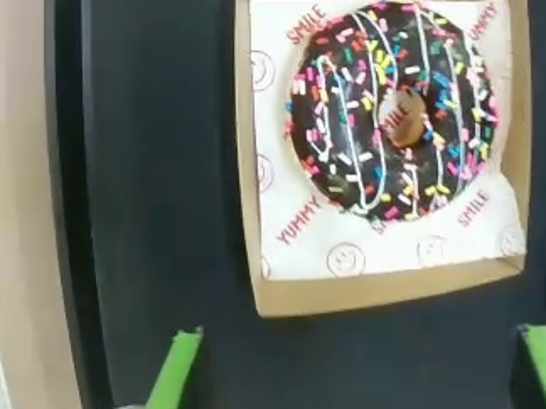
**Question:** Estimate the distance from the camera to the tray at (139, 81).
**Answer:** approx. 10.1 inches

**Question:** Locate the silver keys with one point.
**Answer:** silver keys not found

